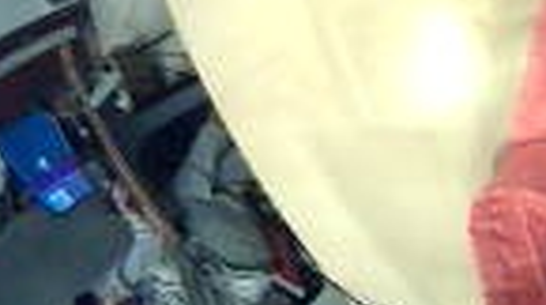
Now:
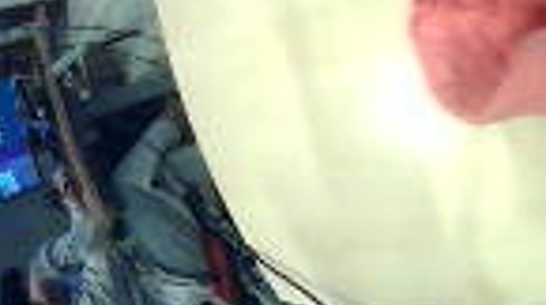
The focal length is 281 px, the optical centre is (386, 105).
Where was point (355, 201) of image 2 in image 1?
[446, 272]
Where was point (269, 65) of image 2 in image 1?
[356, 168]
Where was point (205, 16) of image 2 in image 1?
[267, 107]
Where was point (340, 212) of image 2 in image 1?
[430, 277]
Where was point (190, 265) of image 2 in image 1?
[254, 257]
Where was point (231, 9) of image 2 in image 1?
[301, 108]
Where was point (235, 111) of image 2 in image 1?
[317, 194]
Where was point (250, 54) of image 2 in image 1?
[331, 154]
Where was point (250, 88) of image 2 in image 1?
[334, 181]
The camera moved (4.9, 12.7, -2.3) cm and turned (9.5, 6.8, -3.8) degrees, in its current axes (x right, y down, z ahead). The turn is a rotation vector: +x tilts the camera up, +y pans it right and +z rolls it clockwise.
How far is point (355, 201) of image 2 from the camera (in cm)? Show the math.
In image 1: (446, 272)
Lens distortion: too large to triangulate
Depth ≈ 25.9 cm
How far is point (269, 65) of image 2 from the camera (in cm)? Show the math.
In image 1: (356, 168)
Lens distortion: too large to triangulate
Depth ≈ 24.6 cm
